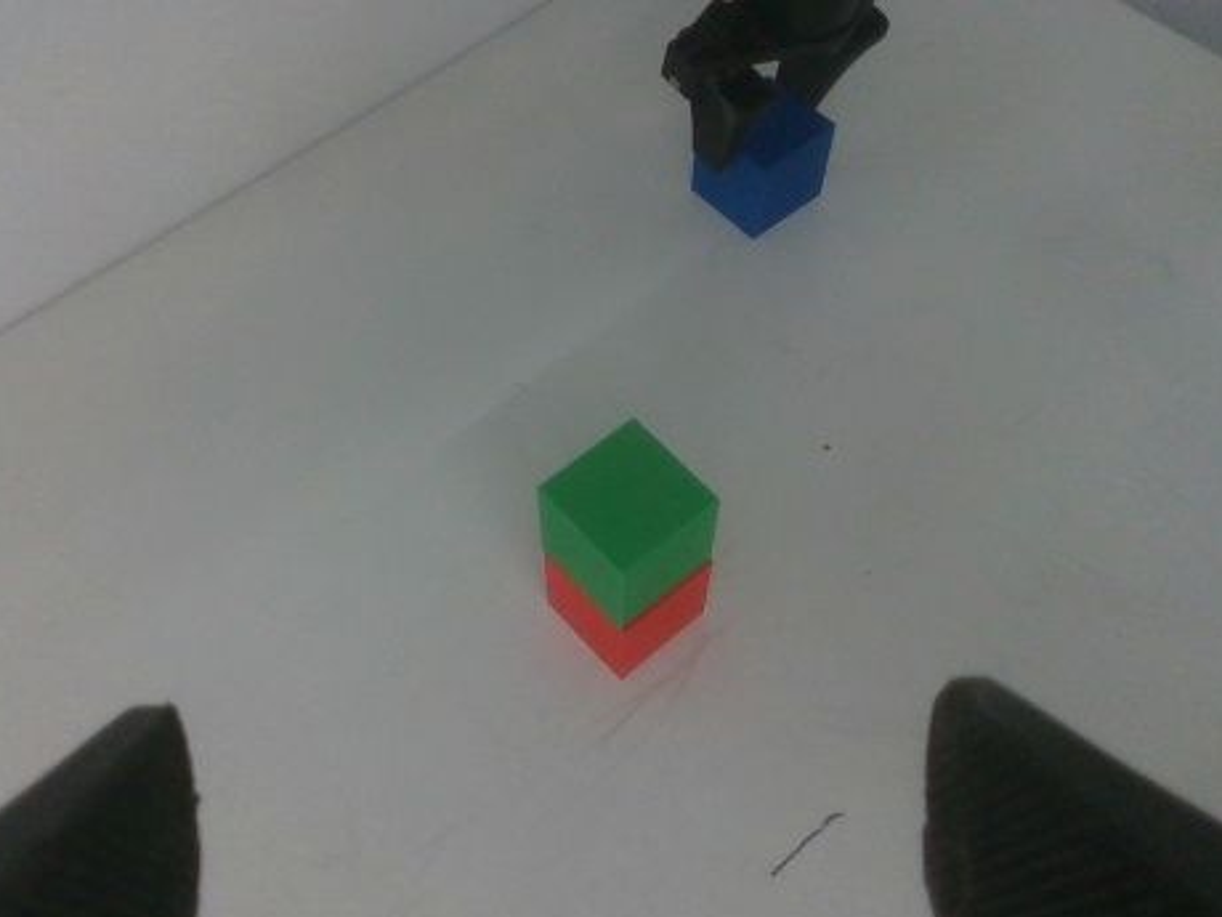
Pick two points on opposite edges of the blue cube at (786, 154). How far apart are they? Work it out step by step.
True size ~ 7.5 cm
Edge pixels: (715, 209), (829, 122)
Size in the image = sqrt((829 - 715)**2 + (209 - 122)**2) = 143 px
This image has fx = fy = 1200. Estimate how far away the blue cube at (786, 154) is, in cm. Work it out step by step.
Distance from the camera = focal length * true size / size in the image = 1200 * 7.5 / 143 = 62.9 cm
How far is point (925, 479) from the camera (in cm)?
56.9
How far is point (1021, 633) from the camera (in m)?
0.522
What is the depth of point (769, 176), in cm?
62.3
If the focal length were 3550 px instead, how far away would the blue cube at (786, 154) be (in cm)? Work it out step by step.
Distance from the camera = focal length * true size / size in the image = 3550 * 7.5 / 143 = 186.2 cm
